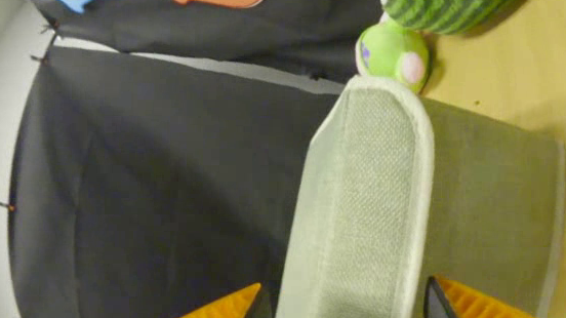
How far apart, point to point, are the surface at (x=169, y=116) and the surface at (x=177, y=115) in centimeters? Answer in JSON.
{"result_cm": 3.1}
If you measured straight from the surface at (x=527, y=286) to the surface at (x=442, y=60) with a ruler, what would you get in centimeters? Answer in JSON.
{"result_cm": 38.1}
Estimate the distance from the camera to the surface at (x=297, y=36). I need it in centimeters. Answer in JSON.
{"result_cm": 82.8}
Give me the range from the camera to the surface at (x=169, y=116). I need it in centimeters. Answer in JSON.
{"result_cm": 106.0}
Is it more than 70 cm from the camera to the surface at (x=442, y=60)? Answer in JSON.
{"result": false}
